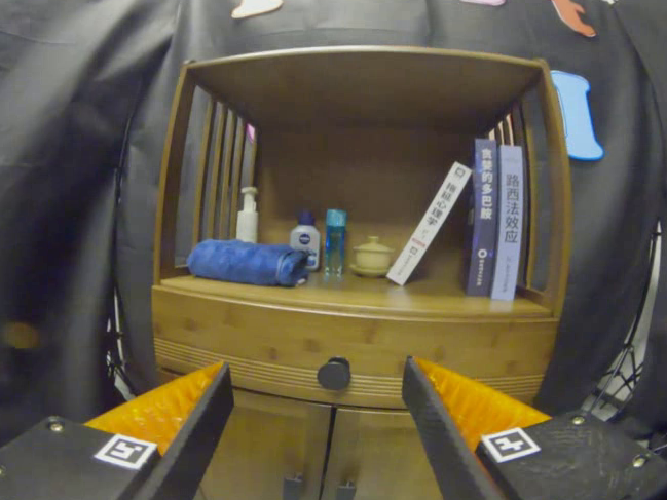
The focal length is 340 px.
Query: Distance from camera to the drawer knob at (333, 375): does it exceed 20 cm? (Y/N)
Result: Y
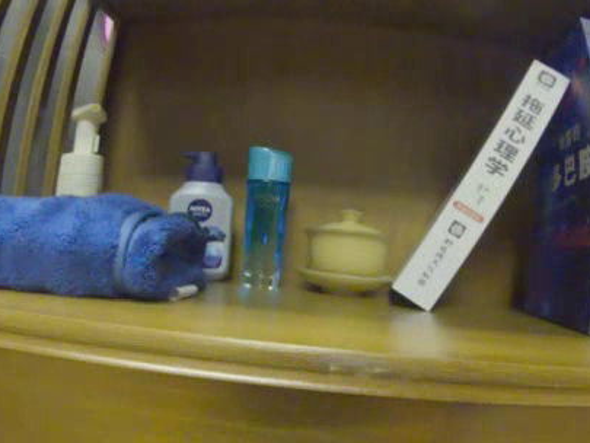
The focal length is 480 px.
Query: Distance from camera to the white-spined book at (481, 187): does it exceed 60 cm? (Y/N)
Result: N
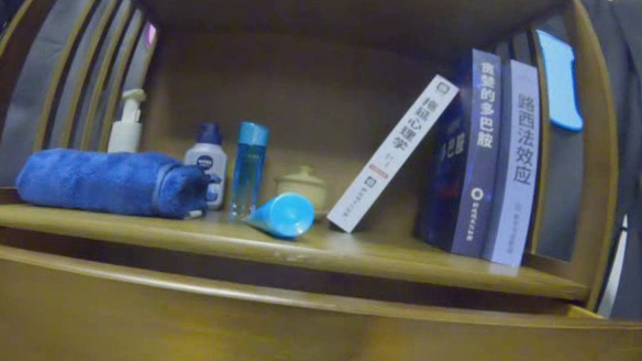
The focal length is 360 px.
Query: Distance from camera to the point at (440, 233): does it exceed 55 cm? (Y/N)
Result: N
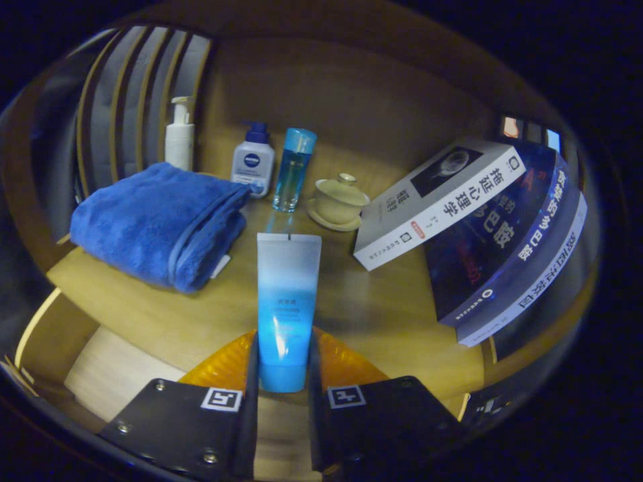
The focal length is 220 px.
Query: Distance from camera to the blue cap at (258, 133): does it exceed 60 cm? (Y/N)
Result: N
